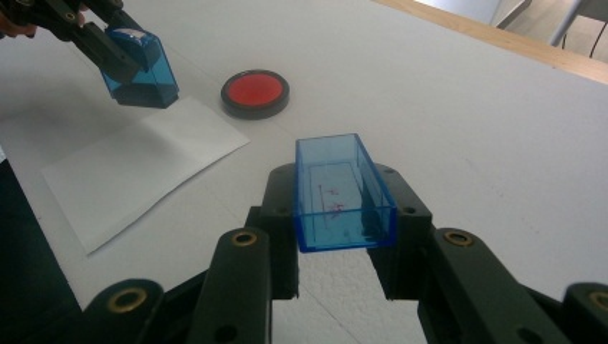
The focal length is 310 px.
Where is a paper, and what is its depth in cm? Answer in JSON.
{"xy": [108, 181], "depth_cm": 25.5}
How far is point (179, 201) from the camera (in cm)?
24.2
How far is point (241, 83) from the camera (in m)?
0.32
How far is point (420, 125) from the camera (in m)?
0.30
